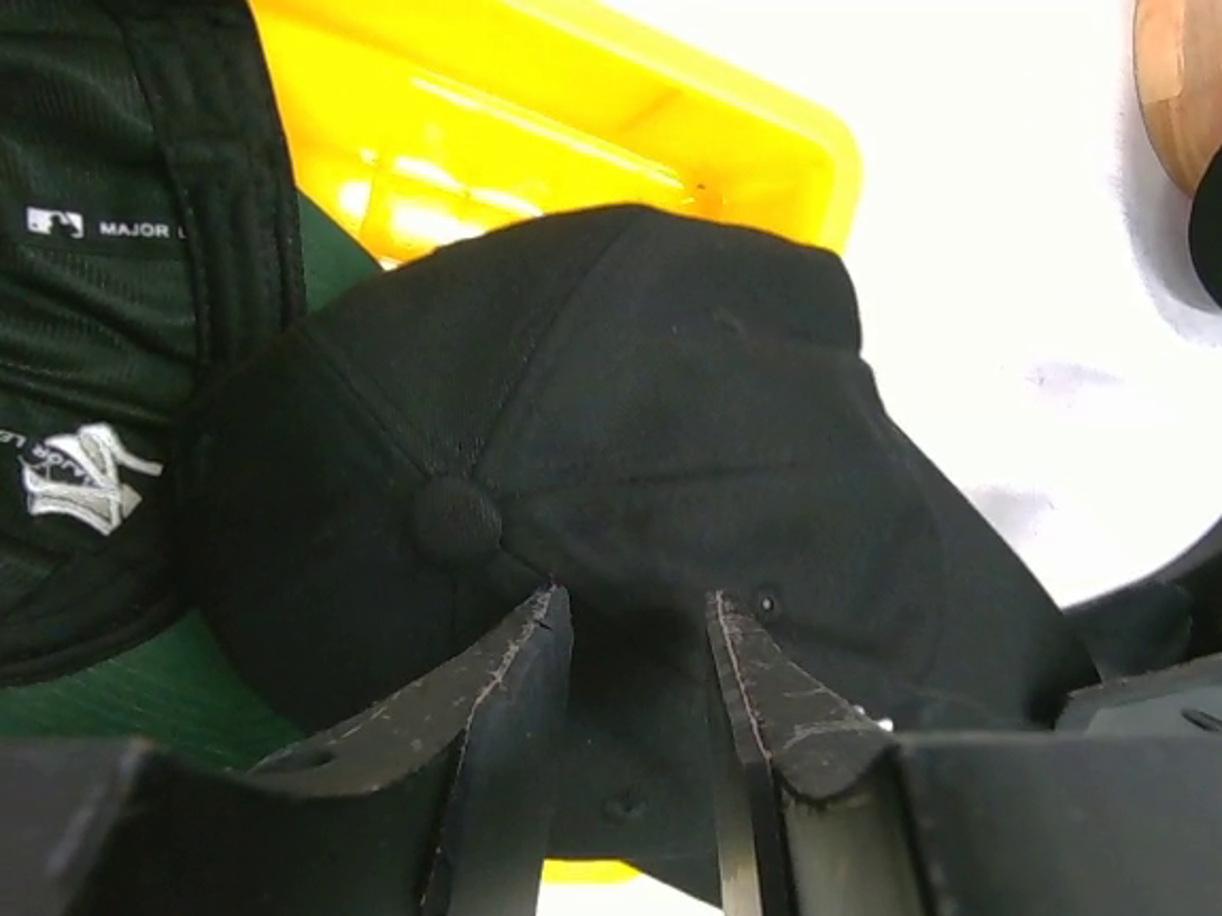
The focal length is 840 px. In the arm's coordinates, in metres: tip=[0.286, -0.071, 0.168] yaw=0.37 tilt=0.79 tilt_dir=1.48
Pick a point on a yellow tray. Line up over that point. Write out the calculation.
Yellow tray: pixel (447, 122)
Spot straight below the gripper: (605, 590)
Offset right in the image ~ -0.004 m
Offset up in the image ~ 0.116 m
Image right, in the arm's axes = (cos(yaw), sin(yaw)) = (cos(0.37), sin(0.37)) = (0.932, 0.362)
Image up, in the arm's axes = (-sin(yaw), cos(yaw)) = (-0.362, 0.932)
Move = offset right * image right + offset up * image up = -0.004 * (0.932, 0.362) + 0.116 * (-0.362, 0.932) = (-0.046, 0.107) m
New position = tip + move = (0.286, -0.071) + (-0.046, 0.107) = (0.240, 0.036) m
Length of the move = sqrt((-0.046)**2 + 0.107**2) = 0.116 m
Lined up already (within 0.02 m)? 0.116 >= 0.02, so no
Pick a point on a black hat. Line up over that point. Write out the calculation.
Black hat: pixel (617, 402)
Spot straight below the gripper: (605, 590)
Offset right in the image ~ 0.007 m
Offset up in the image ~ 0.036 m
Image right, in the arm's axes = (cos(yaw), sin(yaw)) = (cos(0.37), sin(0.37)) = (0.932, 0.362)
Image up, in the arm's axes = (-sin(yaw), cos(yaw)) = (-0.362, 0.932)
Move = offset right * image right + offset up * image up = 0.007 * (0.932, 0.362) + 0.036 * (-0.362, 0.932) = (-0.007, 0.036) m
New position = tip + move = (0.286, -0.071) + (-0.007, 0.036) = (0.279, -0.035) m
Length of the move = sqrt((-0.007)**2 + 0.036**2) = 0.037 m
Lined up already (within 0.02 m)? 0.037 >= 0.02, so no
